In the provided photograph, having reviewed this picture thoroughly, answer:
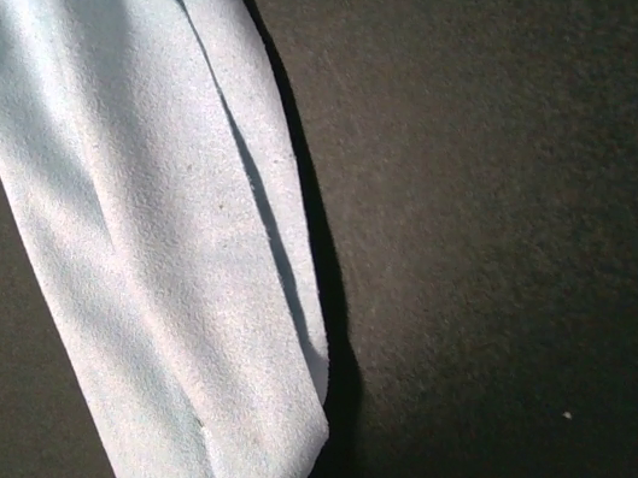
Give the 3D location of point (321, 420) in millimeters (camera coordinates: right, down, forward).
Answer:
(0, 33, 95)

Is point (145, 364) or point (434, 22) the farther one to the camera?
point (145, 364)

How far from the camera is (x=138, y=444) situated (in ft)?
0.378

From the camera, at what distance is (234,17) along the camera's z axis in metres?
0.083

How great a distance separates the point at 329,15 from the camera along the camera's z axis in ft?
0.263

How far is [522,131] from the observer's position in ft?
0.244

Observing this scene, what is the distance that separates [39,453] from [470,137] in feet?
0.462

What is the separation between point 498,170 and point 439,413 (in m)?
0.042

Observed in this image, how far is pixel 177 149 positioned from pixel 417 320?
5.1cm

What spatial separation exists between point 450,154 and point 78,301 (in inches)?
3.27

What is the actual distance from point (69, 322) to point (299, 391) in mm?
57

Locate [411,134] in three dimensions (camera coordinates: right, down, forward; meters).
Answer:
(0.014, -0.016, 0.080)

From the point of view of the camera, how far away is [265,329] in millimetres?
94

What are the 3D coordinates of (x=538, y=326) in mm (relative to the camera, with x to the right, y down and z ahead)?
(32, 13, 80)

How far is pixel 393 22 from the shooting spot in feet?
0.252

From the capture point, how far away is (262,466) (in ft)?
0.333

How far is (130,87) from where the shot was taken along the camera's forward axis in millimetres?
92

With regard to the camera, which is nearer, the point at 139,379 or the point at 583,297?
the point at 583,297

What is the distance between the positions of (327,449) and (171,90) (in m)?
0.073

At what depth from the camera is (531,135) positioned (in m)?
0.074

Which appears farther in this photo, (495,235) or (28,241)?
(28,241)
